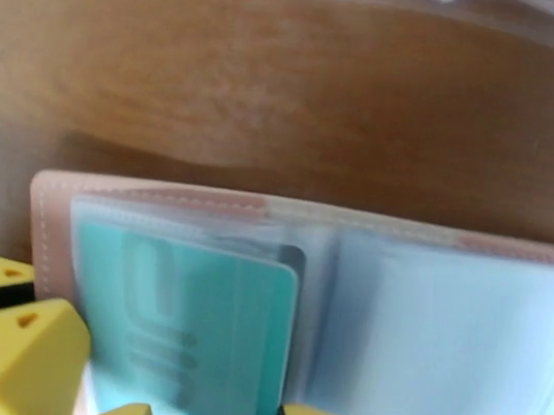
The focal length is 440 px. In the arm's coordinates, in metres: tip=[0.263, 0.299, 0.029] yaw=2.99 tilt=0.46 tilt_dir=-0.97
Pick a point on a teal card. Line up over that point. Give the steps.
Teal card: pixel (185, 316)
Spot straight below the gripper: (238, 409)
Error right in the image ≈ -0.012 m
Error up in the image ≈ 0.021 m
Image right, in the arm's axes = (cos(yaw), sin(yaw)) = (cos(2.99), sin(2.99)) = (-0.989, 0.151)
Image up, in the arm's axes = (-sin(yaw), cos(yaw)) = (-0.151, -0.989)
Move = error right × image right + error up × image up = -0.012 × (-0.989, 0.151) + 0.021 × (-0.151, -0.989) = (0.009, -0.023) m
Goal = tip + move = (0.263, 0.299) + (0.009, -0.023) = (0.272, 0.276) m
Length of the move = √(0.009² + (-0.023)²) = 0.025 m
Lined up before moving (within 0.02 m)? 0.025 ≥ 0.02, so no
